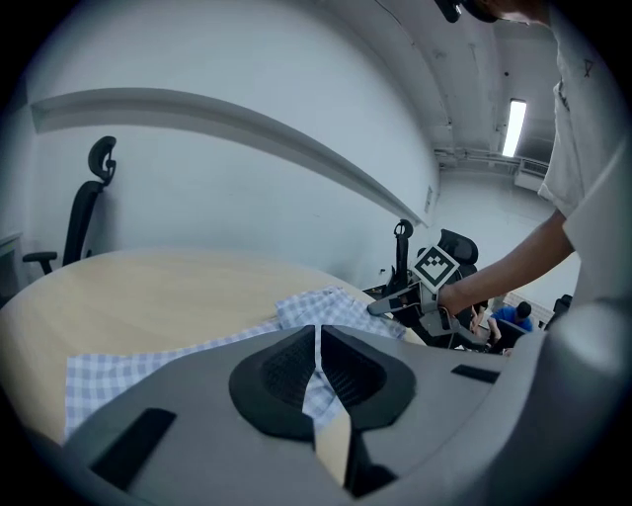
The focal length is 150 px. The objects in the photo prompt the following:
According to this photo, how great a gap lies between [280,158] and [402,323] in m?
1.12

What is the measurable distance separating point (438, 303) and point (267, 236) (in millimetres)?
1024

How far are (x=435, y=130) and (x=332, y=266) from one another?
10.361 feet

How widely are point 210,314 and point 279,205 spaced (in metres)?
0.92

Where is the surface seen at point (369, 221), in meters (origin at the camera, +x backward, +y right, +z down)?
(-1.765, 0.630, -0.361)

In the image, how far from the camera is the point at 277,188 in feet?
3.22

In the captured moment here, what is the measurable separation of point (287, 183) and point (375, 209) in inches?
47.80

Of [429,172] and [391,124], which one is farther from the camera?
[429,172]

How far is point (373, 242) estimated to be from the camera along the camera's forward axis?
1.96 metres

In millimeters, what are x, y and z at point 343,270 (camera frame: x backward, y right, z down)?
(-1693, 284, 218)

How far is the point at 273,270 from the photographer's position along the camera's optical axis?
0.52 m

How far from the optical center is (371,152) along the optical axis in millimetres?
1257

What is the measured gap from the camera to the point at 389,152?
1.43 meters

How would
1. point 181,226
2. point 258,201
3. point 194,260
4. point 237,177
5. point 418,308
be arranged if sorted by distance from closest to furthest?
point 418,308
point 194,260
point 181,226
point 237,177
point 258,201

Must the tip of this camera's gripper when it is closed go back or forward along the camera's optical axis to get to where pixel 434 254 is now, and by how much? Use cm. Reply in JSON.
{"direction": "forward", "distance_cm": 11.1}

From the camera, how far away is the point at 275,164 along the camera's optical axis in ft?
3.01

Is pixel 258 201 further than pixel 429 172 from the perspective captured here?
No

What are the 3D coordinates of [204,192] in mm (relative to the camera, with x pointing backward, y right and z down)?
(-710, -652, -340)

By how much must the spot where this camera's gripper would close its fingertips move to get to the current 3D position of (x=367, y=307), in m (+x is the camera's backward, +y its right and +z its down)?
(-0.193, 0.099, 0.069)

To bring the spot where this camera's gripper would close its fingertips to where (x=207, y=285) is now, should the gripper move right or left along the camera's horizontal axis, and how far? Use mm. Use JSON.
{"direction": "left", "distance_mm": 281}

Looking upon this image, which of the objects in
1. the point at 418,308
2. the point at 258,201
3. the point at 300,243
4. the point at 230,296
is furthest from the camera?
the point at 300,243

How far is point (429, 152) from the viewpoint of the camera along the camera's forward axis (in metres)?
2.25

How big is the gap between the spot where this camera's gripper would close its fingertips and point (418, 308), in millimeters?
233

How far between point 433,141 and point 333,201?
118.21 inches

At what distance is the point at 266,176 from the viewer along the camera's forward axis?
2.981 feet

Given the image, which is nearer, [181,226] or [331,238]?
[181,226]

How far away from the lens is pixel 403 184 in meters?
1.80
